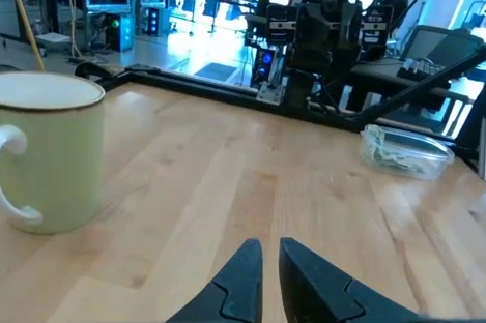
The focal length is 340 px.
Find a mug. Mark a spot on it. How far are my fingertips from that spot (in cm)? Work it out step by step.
Where the fingertips would meet: at (267, 248), depth ≈ 11.0 cm
Mug: at (37, 109), depth ≈ 23.5 cm
Ahead = object depth - fingertip depth = 23.5 - 11.0 = 12.5 cm
Right of the fingertips ≈ -15.1 cm
Down from the fingertips ≈ -7.6 cm
Straight-line distance = √(ahead² + right² + down²) = √(12.5² + (-15.1)² + (-7.6)²) = 21.0 cm
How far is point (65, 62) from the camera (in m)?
4.255
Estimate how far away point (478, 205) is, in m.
0.527
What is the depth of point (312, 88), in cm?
72.9
